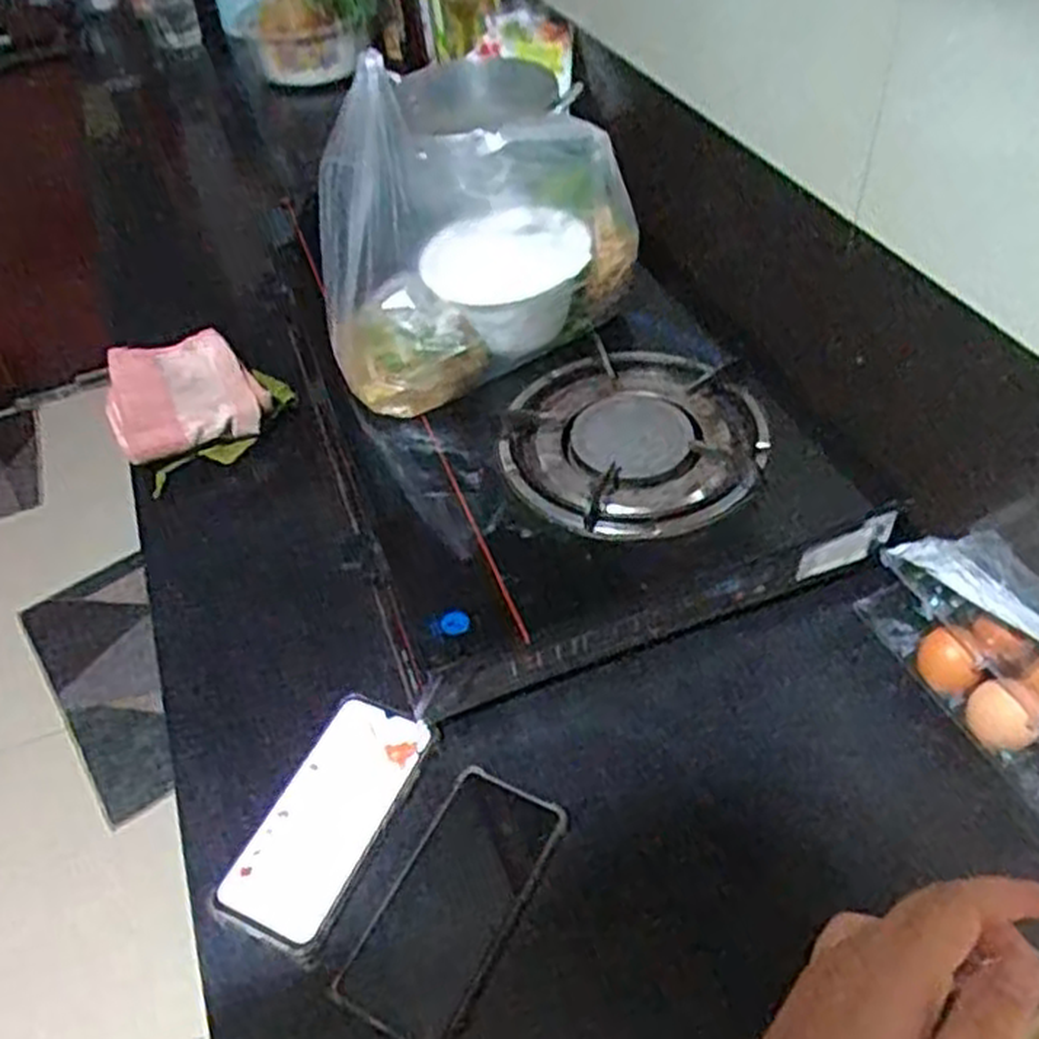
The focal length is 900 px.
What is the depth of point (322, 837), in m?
0.584
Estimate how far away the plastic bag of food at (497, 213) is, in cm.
68.9
